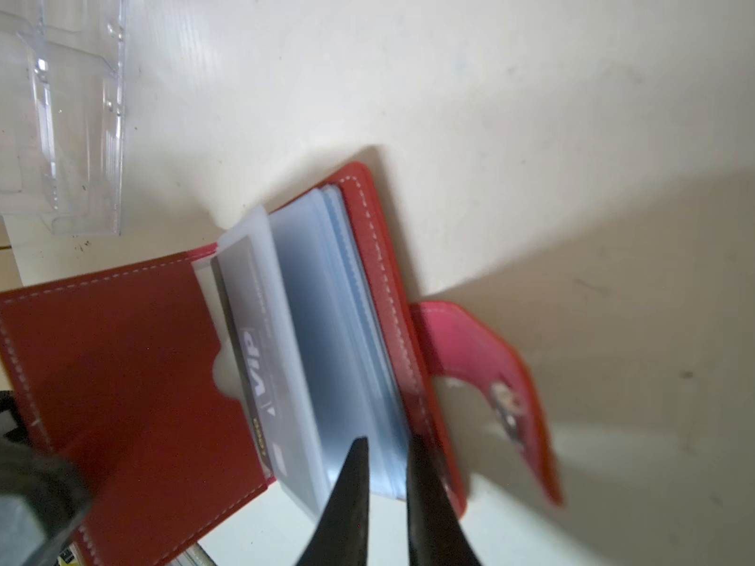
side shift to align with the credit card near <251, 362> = Left: 55 mm.
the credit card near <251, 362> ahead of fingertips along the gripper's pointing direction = 39 mm.
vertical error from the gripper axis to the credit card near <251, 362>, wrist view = Up: 1 mm.
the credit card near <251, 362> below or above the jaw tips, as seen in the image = Above.
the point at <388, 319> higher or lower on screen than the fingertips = Higher.
